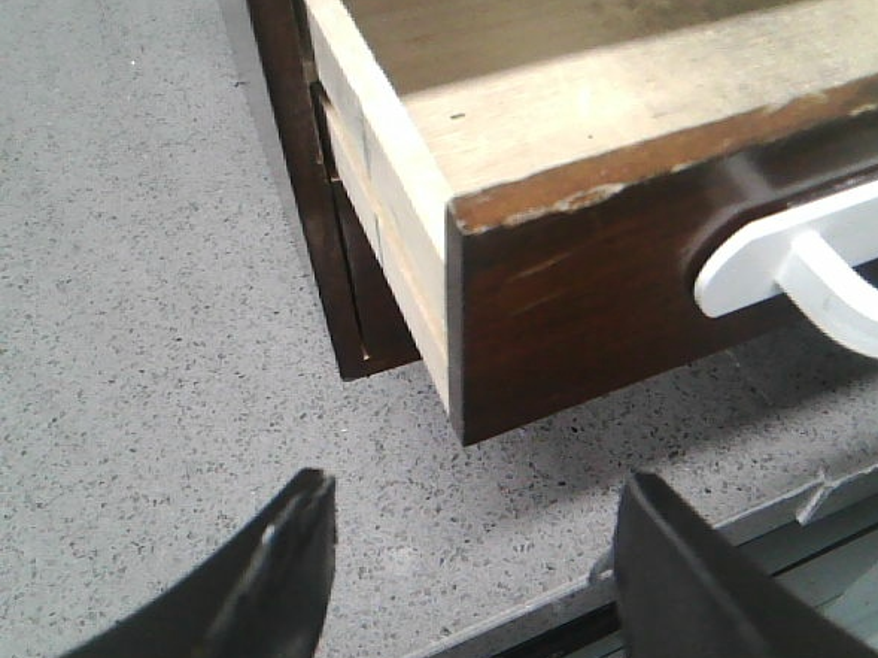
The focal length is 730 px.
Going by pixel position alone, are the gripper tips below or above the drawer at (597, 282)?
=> Below.
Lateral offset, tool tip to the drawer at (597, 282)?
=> 1.0 inches right.
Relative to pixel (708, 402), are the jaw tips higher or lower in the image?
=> Lower.
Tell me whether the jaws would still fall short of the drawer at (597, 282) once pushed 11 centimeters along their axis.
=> No.
